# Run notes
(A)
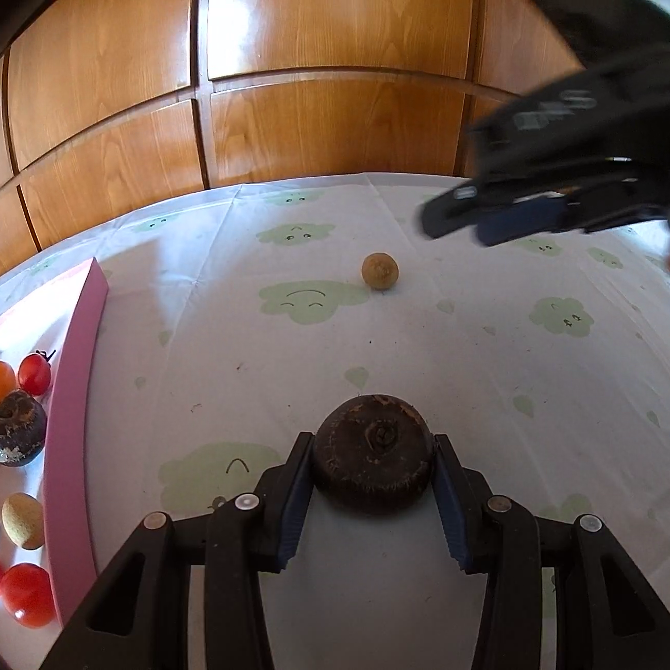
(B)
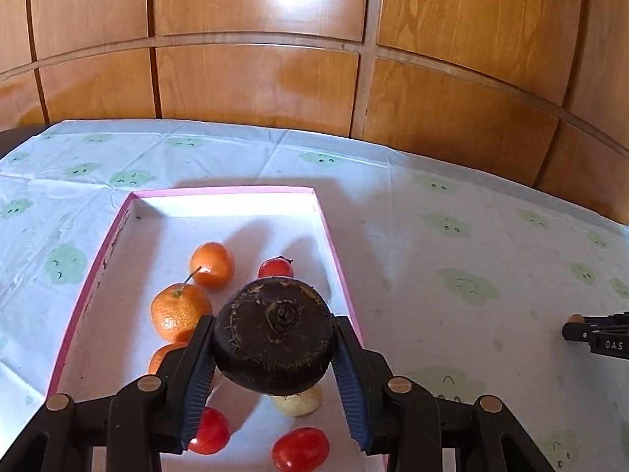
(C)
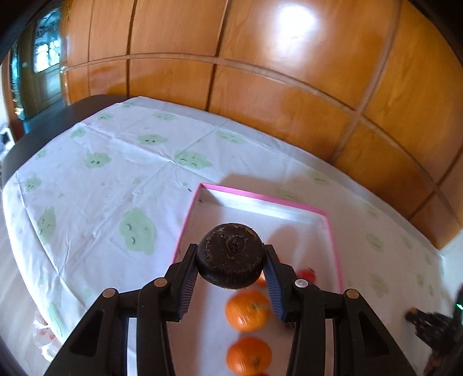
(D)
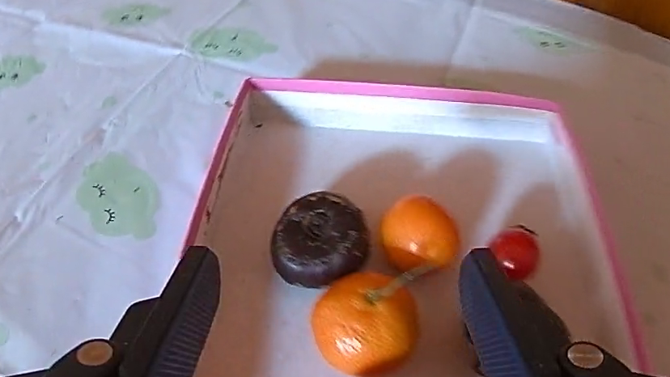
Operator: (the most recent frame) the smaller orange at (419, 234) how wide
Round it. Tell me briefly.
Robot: Just about 3 centimeters.
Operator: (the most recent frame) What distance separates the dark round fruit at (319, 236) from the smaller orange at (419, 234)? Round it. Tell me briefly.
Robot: About 4 centimeters apart.
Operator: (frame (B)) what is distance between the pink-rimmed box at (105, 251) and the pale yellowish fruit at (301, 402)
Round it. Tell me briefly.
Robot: Just about 19 centimeters.
